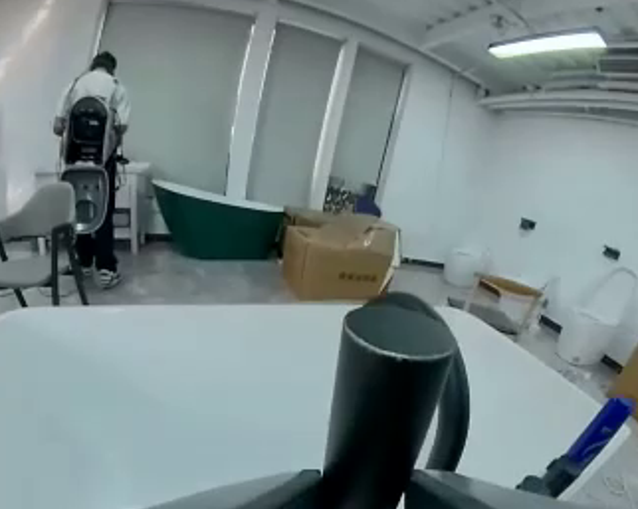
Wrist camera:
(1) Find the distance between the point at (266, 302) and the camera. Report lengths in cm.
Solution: Seen from the camera, the point at (266, 302) lies at a depth of 222.7 cm.
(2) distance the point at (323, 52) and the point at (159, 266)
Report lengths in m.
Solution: As the crow flies, the point at (323, 52) to the point at (159, 266) is 2.901 m.
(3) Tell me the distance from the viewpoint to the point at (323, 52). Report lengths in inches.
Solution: The point at (323, 52) lies at roughly 130.4 in from the camera.
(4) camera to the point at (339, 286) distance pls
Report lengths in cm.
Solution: In this image, the depth of the point at (339, 286) is roughly 241.5 cm.
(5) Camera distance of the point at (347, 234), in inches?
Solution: From where the picture was taken, the point at (347, 234) is about 97.4 in away.
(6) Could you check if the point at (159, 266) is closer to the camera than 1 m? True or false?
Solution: False
